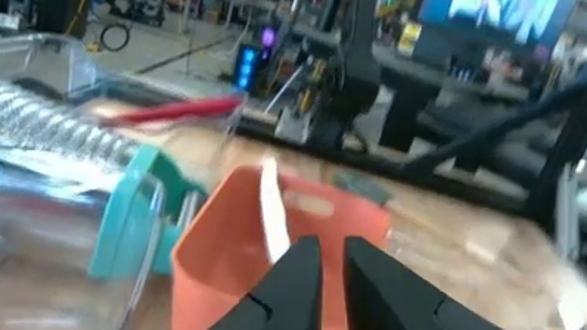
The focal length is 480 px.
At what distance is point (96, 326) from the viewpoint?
309 millimetres

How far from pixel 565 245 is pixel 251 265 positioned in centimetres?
50.2

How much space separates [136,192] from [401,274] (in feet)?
0.861

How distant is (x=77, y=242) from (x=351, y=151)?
1.641 ft

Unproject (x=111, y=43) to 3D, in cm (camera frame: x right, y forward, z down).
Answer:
(-118.5, 309.6, -78.9)

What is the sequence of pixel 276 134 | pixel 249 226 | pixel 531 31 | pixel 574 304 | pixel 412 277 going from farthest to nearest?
pixel 531 31, pixel 276 134, pixel 574 304, pixel 249 226, pixel 412 277

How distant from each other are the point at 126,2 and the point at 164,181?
377.4 cm

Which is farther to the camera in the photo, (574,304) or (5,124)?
(574,304)

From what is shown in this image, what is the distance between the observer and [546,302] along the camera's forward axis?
52.7 centimetres

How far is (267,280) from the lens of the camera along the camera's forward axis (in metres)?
0.080

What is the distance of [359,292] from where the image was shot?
8.9 centimetres

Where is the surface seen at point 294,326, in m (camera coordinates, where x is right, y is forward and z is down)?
(0.000, 0.065, 0.022)

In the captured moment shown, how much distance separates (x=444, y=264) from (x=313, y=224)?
20.3cm

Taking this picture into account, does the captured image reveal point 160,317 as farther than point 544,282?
No

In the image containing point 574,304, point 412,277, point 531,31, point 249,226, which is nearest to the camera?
point 412,277

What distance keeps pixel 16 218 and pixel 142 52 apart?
3.033 metres

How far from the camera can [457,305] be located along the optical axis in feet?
0.235

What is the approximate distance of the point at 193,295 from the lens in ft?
0.857

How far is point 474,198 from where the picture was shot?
0.747 metres

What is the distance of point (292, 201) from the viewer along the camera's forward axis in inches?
16.19

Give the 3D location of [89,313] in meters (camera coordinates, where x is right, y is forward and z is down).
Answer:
(-0.138, 0.318, 0.100)

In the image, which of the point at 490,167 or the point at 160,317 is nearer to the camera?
the point at 160,317

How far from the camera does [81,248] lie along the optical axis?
1.048ft
